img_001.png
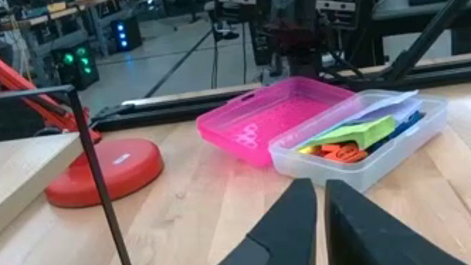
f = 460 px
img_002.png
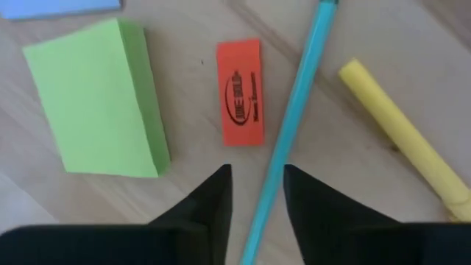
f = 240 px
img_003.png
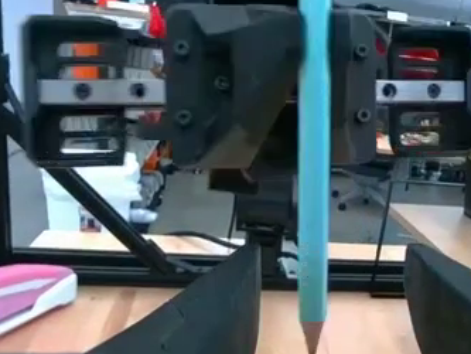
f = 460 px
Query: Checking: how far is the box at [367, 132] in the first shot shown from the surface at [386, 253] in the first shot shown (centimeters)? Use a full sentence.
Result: The box at [367, 132] in the first shot shown and the surface at [386, 253] in the first shot shown are 44.3 centimeters apart.
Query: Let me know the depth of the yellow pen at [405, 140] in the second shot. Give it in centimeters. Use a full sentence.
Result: The distance from the camera to the yellow pen at [405, 140] in the second shot is 10.0 centimeters.
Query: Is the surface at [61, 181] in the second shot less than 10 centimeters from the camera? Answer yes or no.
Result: no
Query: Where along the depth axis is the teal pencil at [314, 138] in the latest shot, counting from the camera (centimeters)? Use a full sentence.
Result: The depth of the teal pencil at [314, 138] in the latest shot is 10.8 centimeters.
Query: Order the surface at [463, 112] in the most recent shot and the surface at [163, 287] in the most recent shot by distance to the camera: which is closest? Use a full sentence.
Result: Depth-wise, of the surface at [463, 112] in the most recent shot and the surface at [163, 287] in the most recent shot, the nearer is the surface at [463, 112] in the most recent shot.
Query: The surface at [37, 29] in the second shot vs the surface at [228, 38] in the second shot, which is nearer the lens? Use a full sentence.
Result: Of the surface at [37, 29] in the second shot and the surface at [228, 38] in the second shot, the shallower in depth is the surface at [228, 38] in the second shot.
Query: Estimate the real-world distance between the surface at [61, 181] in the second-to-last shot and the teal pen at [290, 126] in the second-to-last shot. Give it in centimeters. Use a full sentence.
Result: A string stretched from the surface at [61, 181] in the second-to-last shot to the teal pen at [290, 126] in the second-to-last shot would measure 15.6 centimeters.
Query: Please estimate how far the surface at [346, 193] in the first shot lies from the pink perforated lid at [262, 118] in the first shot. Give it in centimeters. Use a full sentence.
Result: The distance of the surface at [346, 193] in the first shot from the pink perforated lid at [262, 118] in the first shot is about 57.9 centimeters.
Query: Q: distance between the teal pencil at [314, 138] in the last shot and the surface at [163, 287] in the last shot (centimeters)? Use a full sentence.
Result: Measured point to point, the teal pencil at [314, 138] in the last shot and the surface at [163, 287] in the last shot are 57.0 centimeters apart.
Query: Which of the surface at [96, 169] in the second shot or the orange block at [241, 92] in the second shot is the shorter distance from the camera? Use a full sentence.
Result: Weighing the surface at [96, 169] in the second shot against the orange block at [241, 92] in the second shot for camera distance, the nearer is the orange block at [241, 92] in the second shot.
